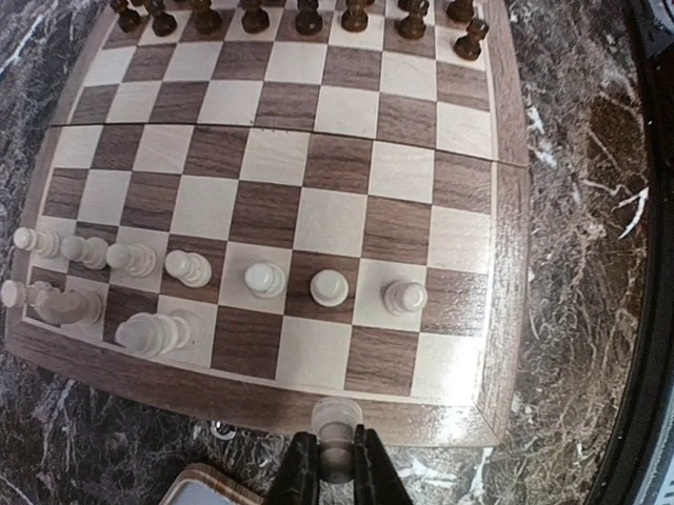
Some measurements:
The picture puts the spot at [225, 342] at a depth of 16 cm.
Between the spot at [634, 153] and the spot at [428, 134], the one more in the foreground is the spot at [428, 134].
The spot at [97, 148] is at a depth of 17 cm.
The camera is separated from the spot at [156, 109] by 17 cm.
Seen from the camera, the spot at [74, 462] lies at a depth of 17 cm.
